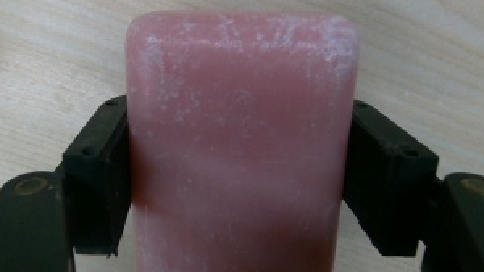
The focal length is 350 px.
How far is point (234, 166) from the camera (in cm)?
7.4
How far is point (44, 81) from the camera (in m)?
0.119
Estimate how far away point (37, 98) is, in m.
0.120
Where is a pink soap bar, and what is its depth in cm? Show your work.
Location: (242, 78)
Edge pixels: (131, 151), (346, 151)
Apparent size = 346 - 131 = 215 px
Real size: about 4.7 cm
Distance from the camera = focal length * real size / apparent size = 350 * 4.7 / 215 = 7.7 cm
